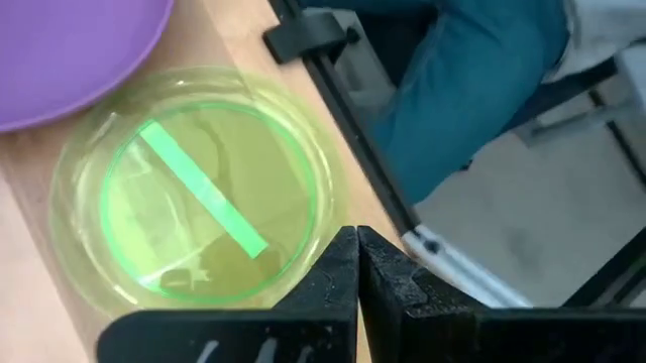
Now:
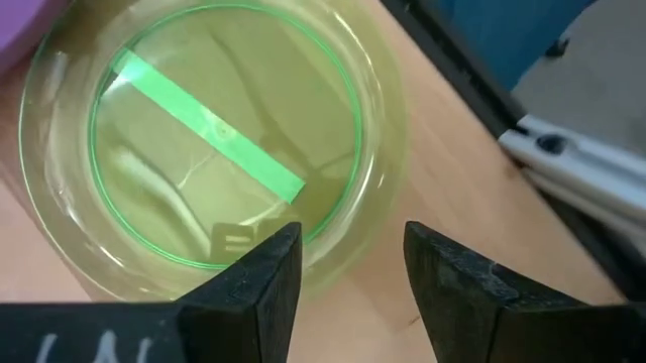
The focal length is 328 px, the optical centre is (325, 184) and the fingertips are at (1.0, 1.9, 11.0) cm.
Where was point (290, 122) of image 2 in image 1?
[264, 199]
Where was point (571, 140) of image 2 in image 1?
[443, 246]
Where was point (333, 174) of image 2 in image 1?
[289, 242]
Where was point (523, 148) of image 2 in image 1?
[415, 246]
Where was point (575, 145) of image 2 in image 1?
[444, 250]
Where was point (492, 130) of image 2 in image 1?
[398, 229]
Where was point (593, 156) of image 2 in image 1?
[452, 258]
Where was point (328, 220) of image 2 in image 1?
[279, 275]
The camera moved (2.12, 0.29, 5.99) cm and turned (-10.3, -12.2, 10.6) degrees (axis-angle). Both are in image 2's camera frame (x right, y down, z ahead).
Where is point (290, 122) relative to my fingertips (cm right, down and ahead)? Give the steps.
In image 1: (264, 199)
Lens distortion: small
Without the rotation = (264, 199) rotated by (10.3, 12.2, -10.6) degrees = (332, 145)
Shift in x = 332 - 290 = 42 px
Pixels from centre = 332 - 325 = 7 px
Depth = (focal length × move right - pixels from centre × move ahead) / shift = (328 × 2.12 - 7 × 5.99) / 42 = (695.36 - 41.93) / 42 = 653.43 / 42 = 15.6 cm
Right of the camera = (x - centre x) × depth / focal length = (290 - 325) × 15.6 / 328 = -1.7 cm
Down from the camera = (y - centre y) × depth / focal length = (122 - 184) × 15.6 / 328 = -2.9 cm
Offset = (right, down, depth) - fingertips = (-1.7, -2.9, 15.6) - (1.0, 1.9, 11.0) = (-2.7, -4.8, 4.6) cm
Between the fingers? no
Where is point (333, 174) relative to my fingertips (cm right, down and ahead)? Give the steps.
In image 1: (289, 242)
Lens distortion: small
Without the rotation = (289, 242) rotated by (10.3, 12.2, -10.6) degrees = (365, 182)
Shift in x = 365 - 333 = 32 px
Pixels from centre = 365 - 325 = 40 px
Depth = (focal length × move right - pixels from centre × move ahead) / shift = (328 × 2.12 - 40 × 5.99) / 32 = (695.36 - 239.6) / 32 = 455.76 / 32 = 14.2 cm
Right of the camera = (x - centre x) × depth / focal length = (333 - 325) × 14.2 / 328 = 0.3 cm
Down from the camera = (y - centre y) × depth / focal length = (174 - 184) × 14.2 / 328 = -0.4 cm
Offset = (right, down, depth) - fingertips = (0.3, -0.4, 14.2) - (1.0, 1.9, 11.0) = (-0.7, -2.3, 3.2) cm
Between the fingers? no
